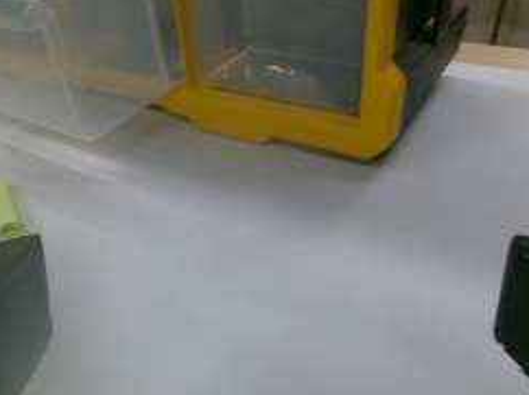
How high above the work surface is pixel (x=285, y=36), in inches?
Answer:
2.5 inches
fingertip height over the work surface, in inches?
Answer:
3.0 inches
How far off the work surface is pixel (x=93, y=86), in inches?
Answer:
2.1 inches
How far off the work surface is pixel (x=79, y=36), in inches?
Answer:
3.1 inches
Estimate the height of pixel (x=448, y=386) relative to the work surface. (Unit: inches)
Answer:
0.0 inches
